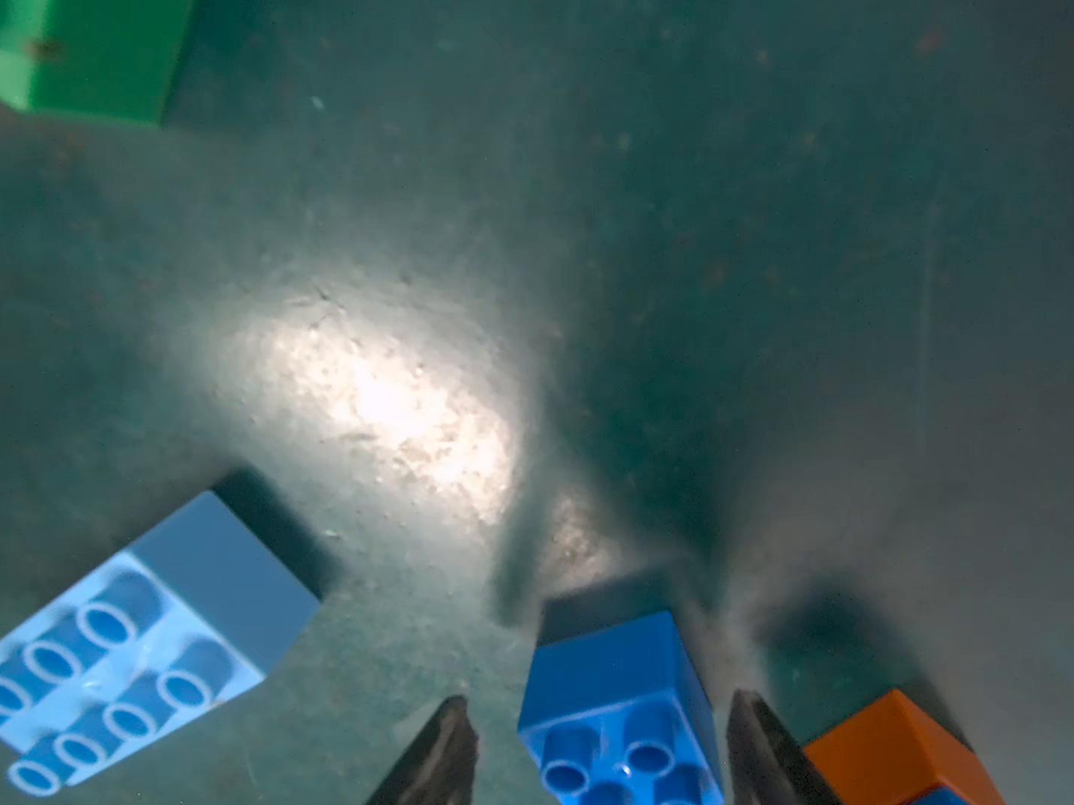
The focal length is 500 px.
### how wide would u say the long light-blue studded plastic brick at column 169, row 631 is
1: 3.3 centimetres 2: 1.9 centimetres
1

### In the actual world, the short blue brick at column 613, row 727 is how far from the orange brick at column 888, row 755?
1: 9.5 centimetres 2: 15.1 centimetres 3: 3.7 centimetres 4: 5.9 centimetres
4

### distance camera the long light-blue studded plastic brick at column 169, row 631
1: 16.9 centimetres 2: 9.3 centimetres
2

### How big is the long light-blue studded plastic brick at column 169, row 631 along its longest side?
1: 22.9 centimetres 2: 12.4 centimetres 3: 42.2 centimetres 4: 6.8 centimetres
4

